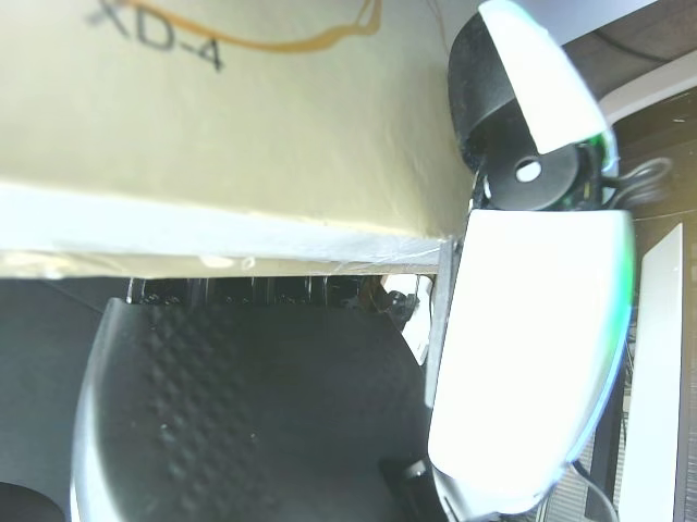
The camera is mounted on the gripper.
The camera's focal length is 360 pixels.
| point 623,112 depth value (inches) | 27.2 |
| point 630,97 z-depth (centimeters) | 68.4 |
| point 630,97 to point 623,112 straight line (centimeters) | 2.9 |
